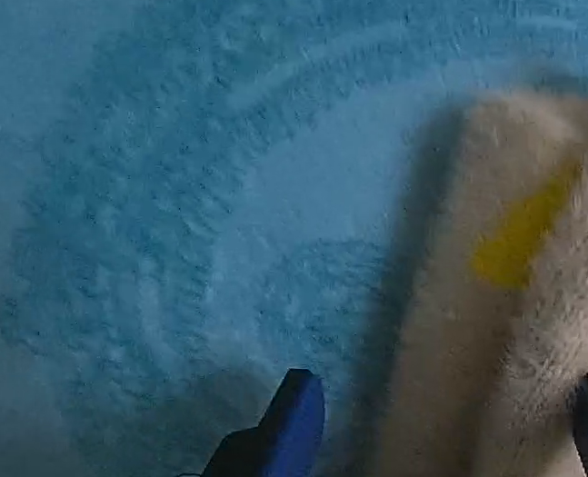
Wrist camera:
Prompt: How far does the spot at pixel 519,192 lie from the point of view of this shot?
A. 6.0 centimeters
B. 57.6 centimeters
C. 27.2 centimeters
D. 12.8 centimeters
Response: D

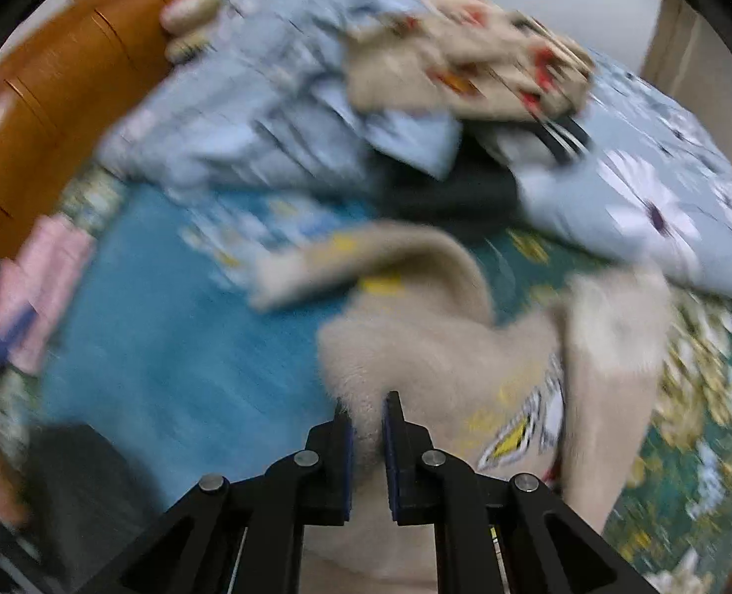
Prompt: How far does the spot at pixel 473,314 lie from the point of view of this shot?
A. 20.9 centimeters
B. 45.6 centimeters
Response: A

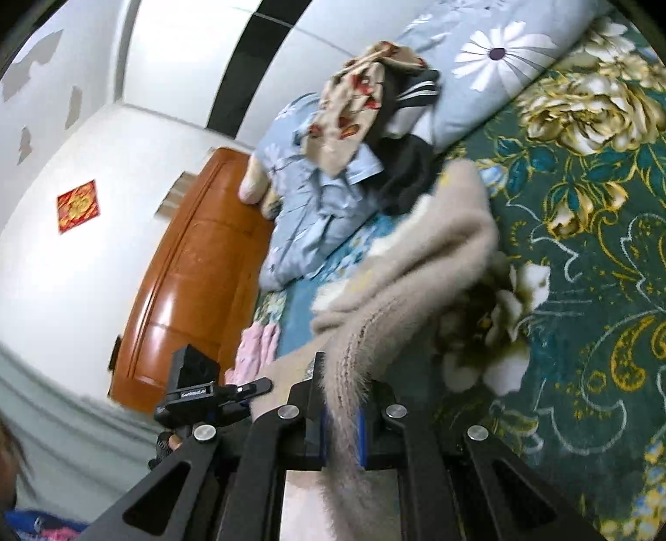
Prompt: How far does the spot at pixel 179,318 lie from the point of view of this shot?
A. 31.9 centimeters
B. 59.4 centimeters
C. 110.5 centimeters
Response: C

